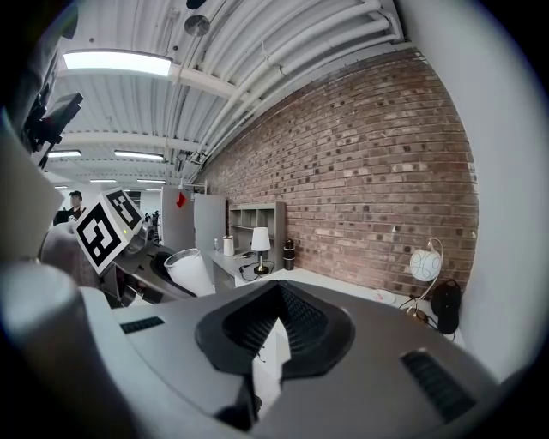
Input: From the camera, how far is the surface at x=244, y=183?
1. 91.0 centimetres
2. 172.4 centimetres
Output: 2.
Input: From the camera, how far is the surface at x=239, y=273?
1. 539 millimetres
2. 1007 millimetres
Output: 2.
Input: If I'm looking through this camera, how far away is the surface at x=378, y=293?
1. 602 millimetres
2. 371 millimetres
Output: 1.
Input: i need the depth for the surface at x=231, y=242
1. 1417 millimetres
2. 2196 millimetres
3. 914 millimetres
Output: 1.
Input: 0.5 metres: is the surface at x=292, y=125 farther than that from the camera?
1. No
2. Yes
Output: 2.
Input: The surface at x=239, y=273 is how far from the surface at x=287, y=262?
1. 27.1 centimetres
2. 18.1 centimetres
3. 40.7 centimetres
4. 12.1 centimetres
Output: 3.
